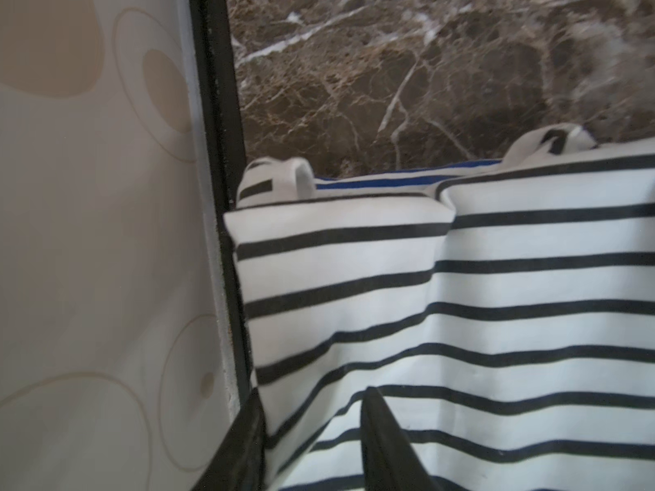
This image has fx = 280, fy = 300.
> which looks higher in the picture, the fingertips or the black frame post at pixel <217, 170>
the black frame post at pixel <217, 170>
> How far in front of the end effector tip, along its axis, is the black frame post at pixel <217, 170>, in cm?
18.5 cm
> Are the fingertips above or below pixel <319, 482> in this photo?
above
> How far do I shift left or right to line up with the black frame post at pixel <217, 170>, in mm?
left: 86 mm
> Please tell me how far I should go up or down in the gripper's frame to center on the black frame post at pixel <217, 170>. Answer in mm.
up: 32 mm
